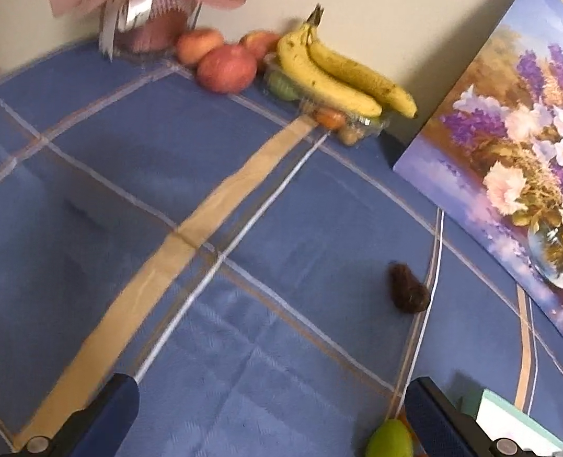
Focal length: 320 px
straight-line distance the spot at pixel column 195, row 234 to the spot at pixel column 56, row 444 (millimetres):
207
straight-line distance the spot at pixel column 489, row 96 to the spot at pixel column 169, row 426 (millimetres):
481
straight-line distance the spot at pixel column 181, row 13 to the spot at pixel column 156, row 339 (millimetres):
414
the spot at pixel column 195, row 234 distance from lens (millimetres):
252
